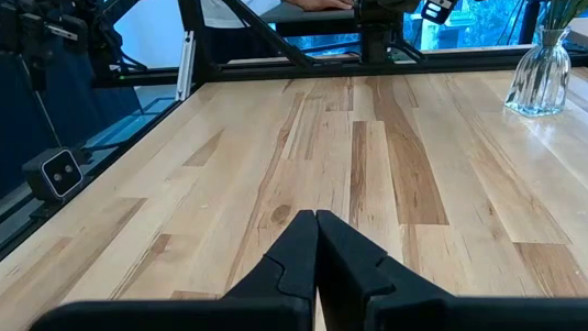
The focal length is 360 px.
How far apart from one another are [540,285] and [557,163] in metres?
0.19

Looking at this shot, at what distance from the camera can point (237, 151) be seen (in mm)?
473

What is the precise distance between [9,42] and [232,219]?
1.813ft

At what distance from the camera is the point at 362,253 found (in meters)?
0.08

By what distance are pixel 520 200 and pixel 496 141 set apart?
124mm

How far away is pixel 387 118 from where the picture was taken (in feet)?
1.73

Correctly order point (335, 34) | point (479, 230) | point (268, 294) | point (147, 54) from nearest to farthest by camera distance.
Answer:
point (268, 294)
point (479, 230)
point (335, 34)
point (147, 54)

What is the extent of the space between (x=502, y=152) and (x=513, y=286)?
0.679ft

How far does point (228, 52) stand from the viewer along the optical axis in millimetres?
875

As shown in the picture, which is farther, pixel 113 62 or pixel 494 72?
pixel 113 62

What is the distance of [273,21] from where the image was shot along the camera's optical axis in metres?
1.09

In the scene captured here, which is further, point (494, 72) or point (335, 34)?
point (335, 34)

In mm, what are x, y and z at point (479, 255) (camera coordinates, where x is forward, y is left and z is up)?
(286, -147, -72)

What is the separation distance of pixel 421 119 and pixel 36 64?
0.65 metres

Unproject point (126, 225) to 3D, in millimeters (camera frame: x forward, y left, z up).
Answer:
(352, 168, -61)

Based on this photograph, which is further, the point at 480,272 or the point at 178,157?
the point at 178,157

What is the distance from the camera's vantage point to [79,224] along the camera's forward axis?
0.36 metres

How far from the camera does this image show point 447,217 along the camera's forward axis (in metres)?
0.33

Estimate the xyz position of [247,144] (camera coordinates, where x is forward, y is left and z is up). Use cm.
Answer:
(48.8, 6.4, 2.9)

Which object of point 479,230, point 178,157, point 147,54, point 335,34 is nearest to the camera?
point 479,230

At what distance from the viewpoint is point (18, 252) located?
0.33 metres

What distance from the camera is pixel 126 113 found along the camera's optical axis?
313.5 cm

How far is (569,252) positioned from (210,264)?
0.943ft
